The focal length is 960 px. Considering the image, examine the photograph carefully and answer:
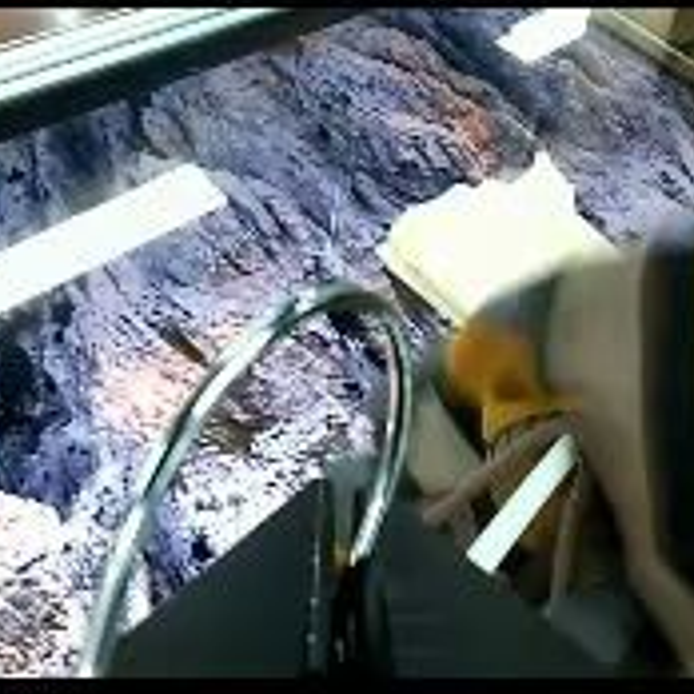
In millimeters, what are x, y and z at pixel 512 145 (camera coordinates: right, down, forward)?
(148, -181, 868)

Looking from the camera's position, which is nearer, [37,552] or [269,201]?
[37,552]

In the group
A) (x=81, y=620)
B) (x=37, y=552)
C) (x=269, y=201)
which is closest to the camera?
(x=81, y=620)

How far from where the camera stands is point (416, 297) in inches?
28.61

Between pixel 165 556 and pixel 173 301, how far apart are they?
0.675 ft

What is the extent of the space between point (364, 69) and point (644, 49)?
12.13 inches

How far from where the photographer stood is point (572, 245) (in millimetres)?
765

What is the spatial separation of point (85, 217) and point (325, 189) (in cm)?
19.6

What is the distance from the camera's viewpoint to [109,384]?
633 millimetres

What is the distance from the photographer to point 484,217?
2.524 feet

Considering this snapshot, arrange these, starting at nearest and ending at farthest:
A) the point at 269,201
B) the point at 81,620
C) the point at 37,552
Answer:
the point at 81,620 → the point at 37,552 → the point at 269,201

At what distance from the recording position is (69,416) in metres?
0.61

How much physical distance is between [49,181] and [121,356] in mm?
195

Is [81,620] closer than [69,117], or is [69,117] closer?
[81,620]

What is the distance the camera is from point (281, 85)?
2.897ft

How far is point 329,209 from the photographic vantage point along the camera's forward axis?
77.9cm

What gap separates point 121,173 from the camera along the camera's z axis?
0.77m

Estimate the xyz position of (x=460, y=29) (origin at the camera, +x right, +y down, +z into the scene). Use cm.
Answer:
(11.6, -32.4, 98.6)

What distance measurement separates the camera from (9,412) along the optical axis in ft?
2.00

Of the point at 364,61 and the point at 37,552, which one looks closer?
the point at 37,552

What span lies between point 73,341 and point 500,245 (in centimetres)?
33.2

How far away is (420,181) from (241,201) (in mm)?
157

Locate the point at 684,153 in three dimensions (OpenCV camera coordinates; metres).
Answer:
(0.309, -0.178, 0.895)
